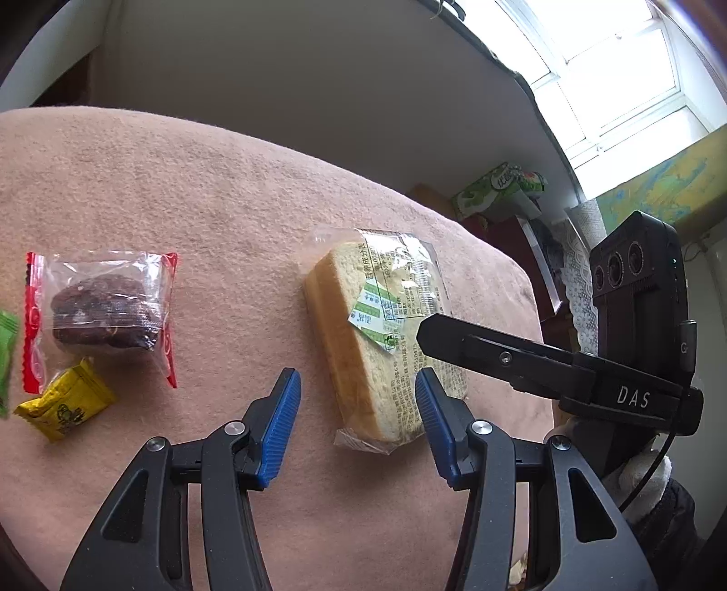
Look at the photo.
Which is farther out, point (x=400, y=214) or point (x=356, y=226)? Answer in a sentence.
Point (x=400, y=214) is farther.
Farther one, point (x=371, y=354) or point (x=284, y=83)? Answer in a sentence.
The more distant is point (x=284, y=83).
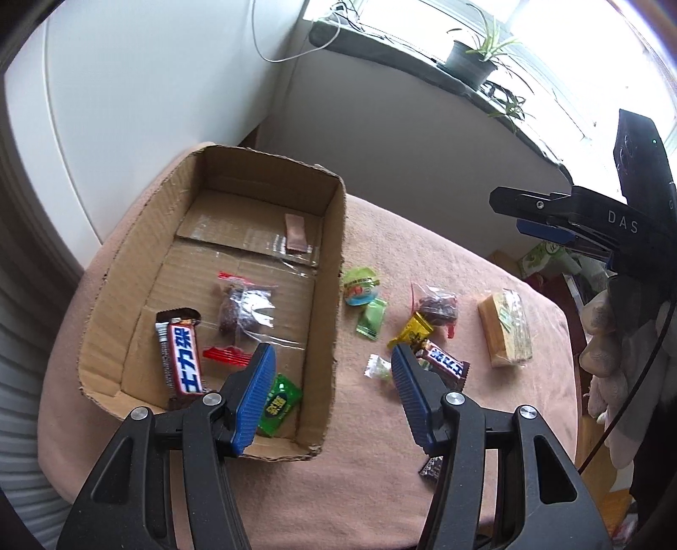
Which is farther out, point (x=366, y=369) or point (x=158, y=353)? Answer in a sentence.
Point (x=366, y=369) is farther.
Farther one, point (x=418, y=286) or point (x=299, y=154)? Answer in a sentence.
The more distant is point (x=299, y=154).
